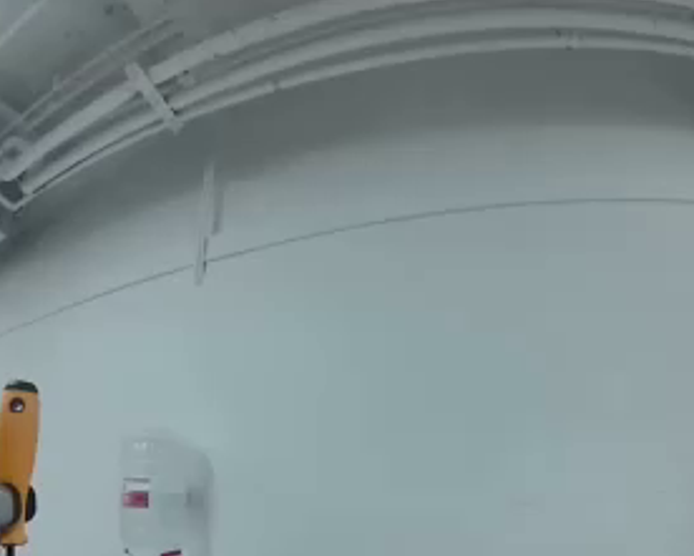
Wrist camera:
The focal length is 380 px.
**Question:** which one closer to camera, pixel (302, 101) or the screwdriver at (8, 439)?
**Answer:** the screwdriver at (8, 439)

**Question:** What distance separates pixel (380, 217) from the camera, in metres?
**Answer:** 1.611 metres

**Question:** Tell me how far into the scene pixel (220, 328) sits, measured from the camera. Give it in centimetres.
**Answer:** 156.5 centimetres

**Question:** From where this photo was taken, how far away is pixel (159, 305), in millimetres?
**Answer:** 1744 millimetres

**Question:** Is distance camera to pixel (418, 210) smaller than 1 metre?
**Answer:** nope

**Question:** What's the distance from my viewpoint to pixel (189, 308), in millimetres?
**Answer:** 1671 millimetres

